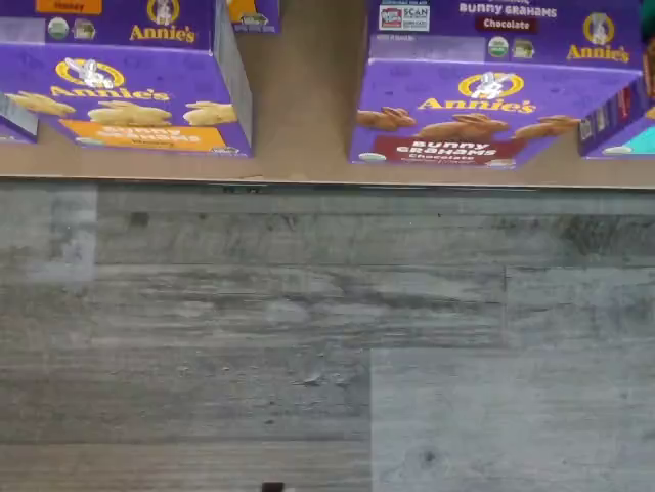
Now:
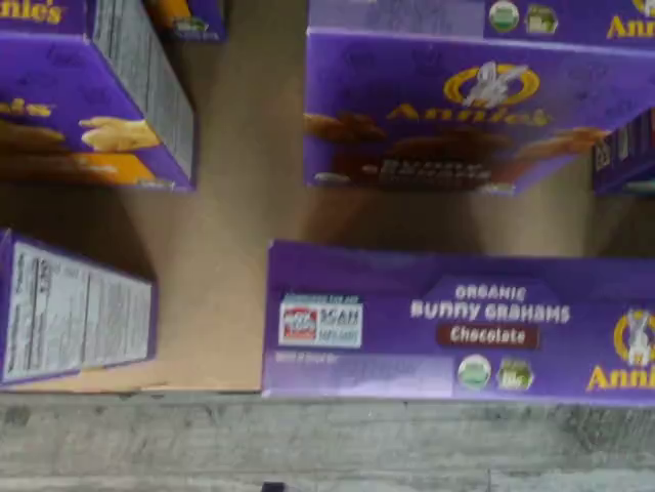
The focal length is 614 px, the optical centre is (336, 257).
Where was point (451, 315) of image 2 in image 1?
[484, 11]
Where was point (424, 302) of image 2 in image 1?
[467, 3]
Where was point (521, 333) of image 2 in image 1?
[527, 23]
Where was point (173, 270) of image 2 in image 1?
[265, 91]
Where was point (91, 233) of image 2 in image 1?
hidden
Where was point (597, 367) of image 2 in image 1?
[573, 45]
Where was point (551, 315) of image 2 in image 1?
[545, 12]
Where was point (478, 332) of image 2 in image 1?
[501, 22]
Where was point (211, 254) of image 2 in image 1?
[293, 80]
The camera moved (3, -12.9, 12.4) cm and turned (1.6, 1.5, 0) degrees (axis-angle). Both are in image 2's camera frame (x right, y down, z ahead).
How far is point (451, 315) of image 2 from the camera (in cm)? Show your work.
Same point in image 1: (484, 11)
Lens distortion: small
Corrected for the turn = (484, 11) rotated by (-1.6, -1.5, 0) degrees = (466, 32)
Shift in y = 32 - 315 = -283 px
Pixels from centre = 32 - 257 = -225 px
Depth = (focal length × move down - pixels from centre × move ahead) / shift = (614 × (-12.9) - (-225) × 12.4) / (-283) = (-7920.6 - (-2790)) / (-283) = -5130.6 / (-283) = 18.1 cm
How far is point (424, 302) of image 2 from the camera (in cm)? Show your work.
Same point in image 1: (467, 3)
Lens distortion: small
Corrected for the turn = (467, 3) rotated by (-1.6, -1.5, 0) degrees = (449, 24)
Shift in y = 24 - 302 = -278 px
Pixels from centre = 24 - 257 = -233 px
Depth = (focal length × move down - pixels from centre × move ahead) / shift = (614 × (-12.9) - (-233) × 12.4) / (-278) = (-7920.6 - (-2889.2)) / (-278) = -5031.4 / (-278) = 18.1 cm
